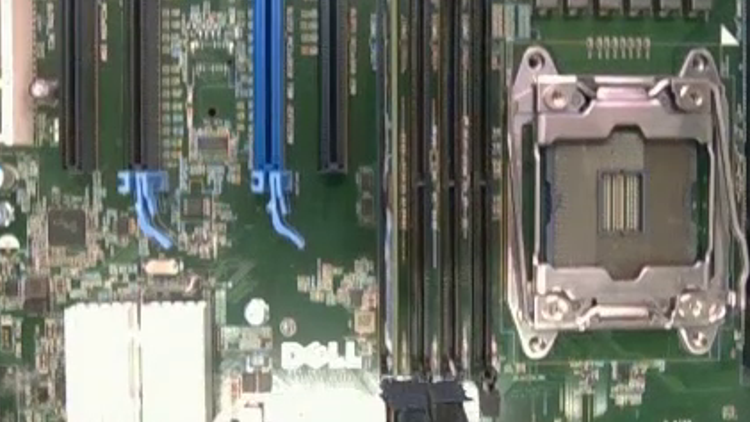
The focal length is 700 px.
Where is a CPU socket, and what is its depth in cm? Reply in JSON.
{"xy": [624, 228], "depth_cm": 23.4}
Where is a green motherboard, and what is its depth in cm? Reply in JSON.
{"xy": [264, 292], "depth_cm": 23.2}
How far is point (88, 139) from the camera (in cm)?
22.6
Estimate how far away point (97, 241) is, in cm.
22.9
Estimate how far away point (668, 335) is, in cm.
23.8
